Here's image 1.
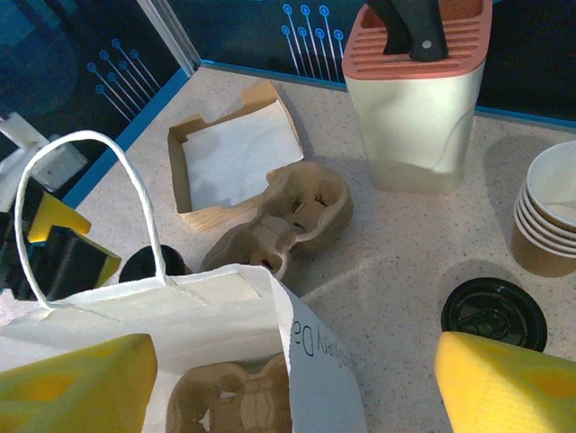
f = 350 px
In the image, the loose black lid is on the right.
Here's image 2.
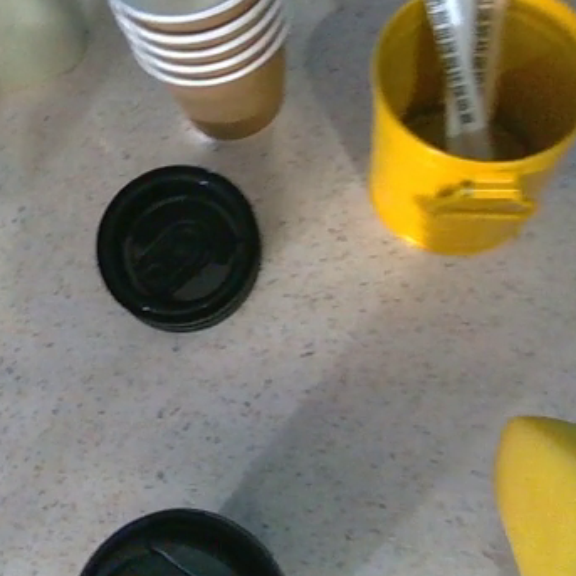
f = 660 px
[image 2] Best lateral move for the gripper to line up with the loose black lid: left.
